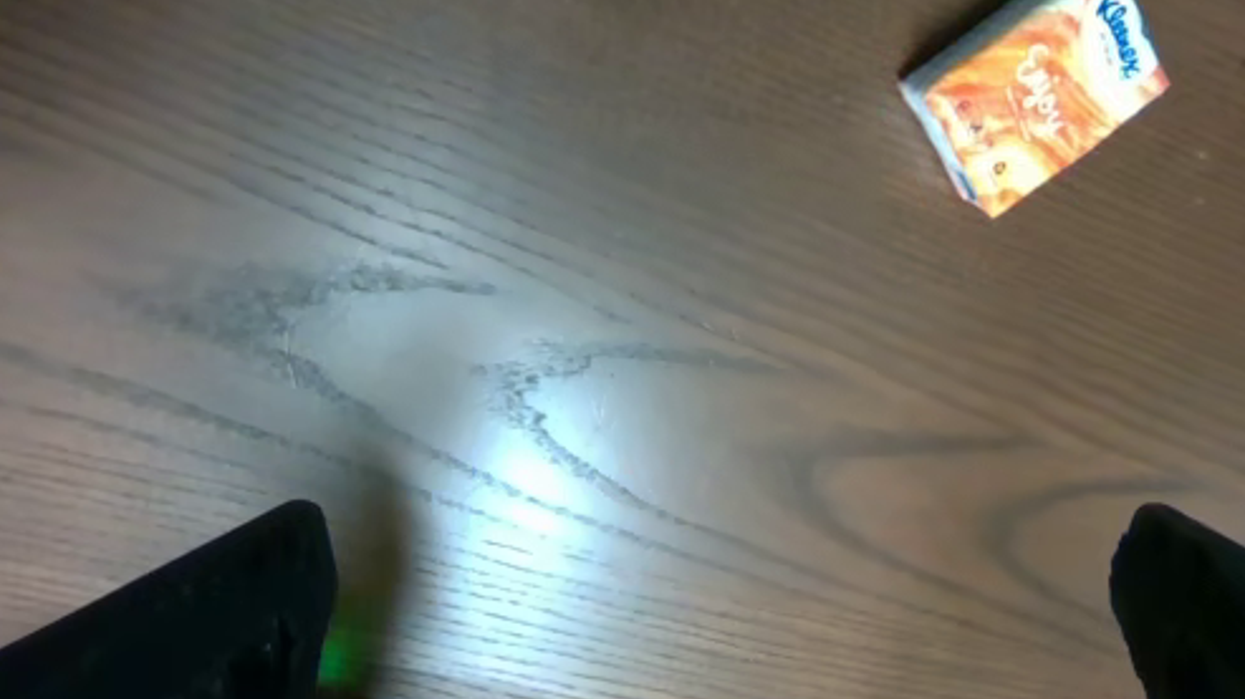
the orange-red packet width, estimated (inches): 3.0
range to the orange-red packet (inches): 10.2
